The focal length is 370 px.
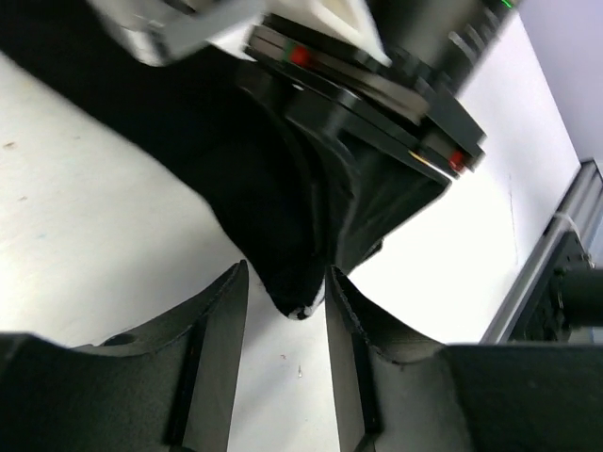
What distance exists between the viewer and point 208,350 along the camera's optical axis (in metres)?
0.09

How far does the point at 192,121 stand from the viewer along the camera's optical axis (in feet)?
0.65

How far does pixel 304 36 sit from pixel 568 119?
60.3 centimetres

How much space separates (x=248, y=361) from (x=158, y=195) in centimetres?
9.9

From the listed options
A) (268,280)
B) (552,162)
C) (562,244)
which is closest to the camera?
(268,280)

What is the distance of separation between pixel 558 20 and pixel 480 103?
24.0 cm

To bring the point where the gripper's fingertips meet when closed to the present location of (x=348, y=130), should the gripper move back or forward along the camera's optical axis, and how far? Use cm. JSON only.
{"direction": "back", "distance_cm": 3.4}

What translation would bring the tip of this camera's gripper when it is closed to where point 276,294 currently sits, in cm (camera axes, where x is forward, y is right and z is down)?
(6.1, -0.8, 2.0)

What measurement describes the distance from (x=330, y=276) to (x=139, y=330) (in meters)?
0.07

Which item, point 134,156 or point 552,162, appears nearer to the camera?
point 134,156

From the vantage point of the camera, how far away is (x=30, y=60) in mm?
162

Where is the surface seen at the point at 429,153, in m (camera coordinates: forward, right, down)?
(0.148, 0.052, -0.030)

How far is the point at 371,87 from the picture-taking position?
0.11m

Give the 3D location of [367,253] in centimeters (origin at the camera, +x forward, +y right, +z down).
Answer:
(20.4, 3.7, 1.4)

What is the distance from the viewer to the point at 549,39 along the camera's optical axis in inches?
20.28

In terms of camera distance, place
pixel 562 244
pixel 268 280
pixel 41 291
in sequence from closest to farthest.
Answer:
pixel 41 291
pixel 268 280
pixel 562 244

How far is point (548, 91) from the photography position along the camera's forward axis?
1.715ft

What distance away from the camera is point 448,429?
0.03 m

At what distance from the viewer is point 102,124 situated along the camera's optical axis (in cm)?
17.6

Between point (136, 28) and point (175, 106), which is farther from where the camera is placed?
point (175, 106)

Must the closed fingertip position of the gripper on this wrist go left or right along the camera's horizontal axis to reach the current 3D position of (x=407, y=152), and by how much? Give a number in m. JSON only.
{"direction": "right", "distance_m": 0.047}

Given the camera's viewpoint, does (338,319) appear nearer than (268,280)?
Yes

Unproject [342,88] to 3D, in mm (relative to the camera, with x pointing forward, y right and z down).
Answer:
(109, 13, -41)

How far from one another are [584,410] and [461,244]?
12.73 inches

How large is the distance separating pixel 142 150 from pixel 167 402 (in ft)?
0.50

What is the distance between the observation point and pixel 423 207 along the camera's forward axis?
0.620ft

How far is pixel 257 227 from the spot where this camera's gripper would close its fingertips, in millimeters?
67
